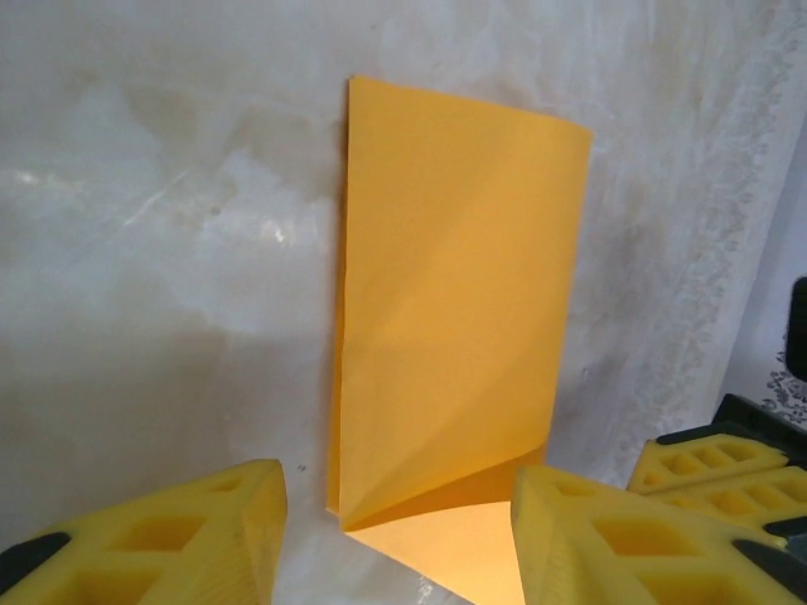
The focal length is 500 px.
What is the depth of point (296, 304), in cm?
10.0
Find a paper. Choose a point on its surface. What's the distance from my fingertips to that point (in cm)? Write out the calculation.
Where the fingertips would meet: at (399, 487), depth ≈ 9.4 cm
Paper: at (460, 219), depth ≈ 12.5 cm
Forward = object depth - fingertip depth = 12.5 - 9.4 = 3.1 cm
Right of the fingertips ≈ 1.6 cm
Down from the fingertips ≈ -5.6 cm
Straight-line distance = √(forward² + right² + down²) = √(3.1² + 1.6² + (-5.6)²) = 6.6 cm
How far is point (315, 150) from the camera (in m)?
0.09
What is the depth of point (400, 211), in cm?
11.1
